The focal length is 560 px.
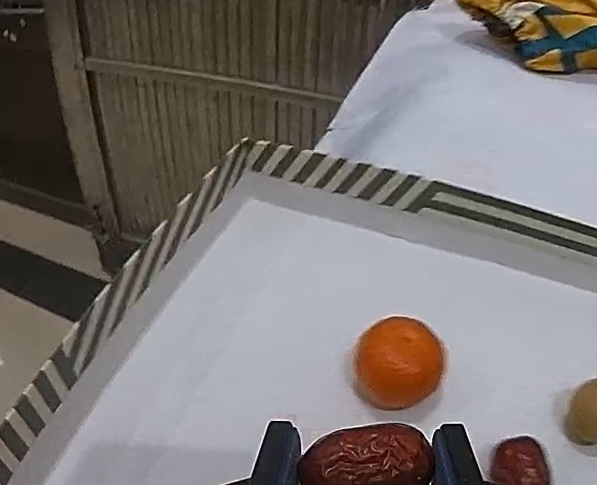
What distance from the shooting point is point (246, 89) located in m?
0.92

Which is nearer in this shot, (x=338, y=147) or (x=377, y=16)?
(x=338, y=147)

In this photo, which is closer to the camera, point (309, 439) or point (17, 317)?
point (309, 439)

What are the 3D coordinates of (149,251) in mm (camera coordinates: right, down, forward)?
(-61, 3, 226)

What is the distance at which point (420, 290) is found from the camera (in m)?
0.25

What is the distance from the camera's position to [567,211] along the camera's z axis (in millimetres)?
305

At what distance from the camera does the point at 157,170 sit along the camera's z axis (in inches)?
44.58

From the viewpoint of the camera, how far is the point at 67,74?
1.04 m

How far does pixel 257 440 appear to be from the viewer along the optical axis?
7.71 inches

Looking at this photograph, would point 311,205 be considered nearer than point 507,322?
No

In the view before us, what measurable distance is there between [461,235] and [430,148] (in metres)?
0.10

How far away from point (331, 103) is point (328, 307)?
67.1 cm

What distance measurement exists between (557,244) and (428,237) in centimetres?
6.3

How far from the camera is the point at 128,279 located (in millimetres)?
215

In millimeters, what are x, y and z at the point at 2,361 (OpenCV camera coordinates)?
(-715, 259, 1197)

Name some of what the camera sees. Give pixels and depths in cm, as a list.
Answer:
- striped tray [517,215]: 25.0 cm
- wrinkled red date [366,468]: 10.5 cm

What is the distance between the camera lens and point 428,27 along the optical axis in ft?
1.75

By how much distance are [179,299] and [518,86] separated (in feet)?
1.10
